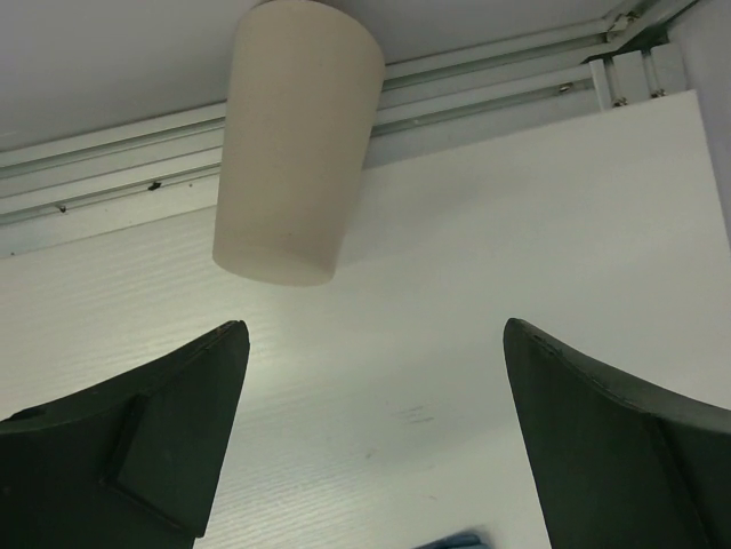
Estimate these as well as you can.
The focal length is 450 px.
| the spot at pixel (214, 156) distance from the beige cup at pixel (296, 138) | 9.8 cm |
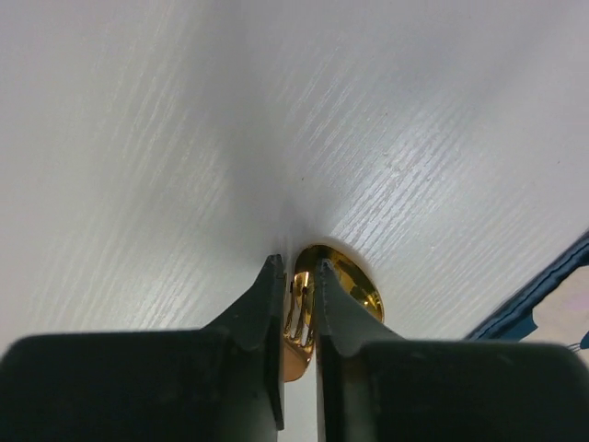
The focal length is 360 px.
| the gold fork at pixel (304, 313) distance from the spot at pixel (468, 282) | 7.3 cm |
